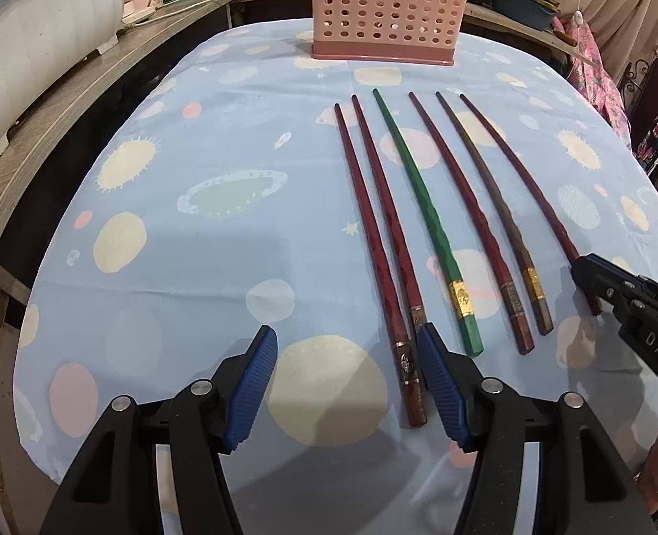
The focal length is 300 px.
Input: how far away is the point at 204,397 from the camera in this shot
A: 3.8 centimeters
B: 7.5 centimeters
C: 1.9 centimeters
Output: B: 7.5 centimeters
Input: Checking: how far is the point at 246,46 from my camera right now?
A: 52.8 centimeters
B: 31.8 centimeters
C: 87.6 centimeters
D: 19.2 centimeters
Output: B: 31.8 centimeters
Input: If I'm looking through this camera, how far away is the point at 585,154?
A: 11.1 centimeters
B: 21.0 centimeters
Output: B: 21.0 centimeters
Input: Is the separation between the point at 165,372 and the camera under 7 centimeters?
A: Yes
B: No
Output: B: No
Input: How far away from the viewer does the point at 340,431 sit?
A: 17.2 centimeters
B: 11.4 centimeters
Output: B: 11.4 centimeters
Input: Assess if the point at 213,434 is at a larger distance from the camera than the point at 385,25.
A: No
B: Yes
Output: A: No
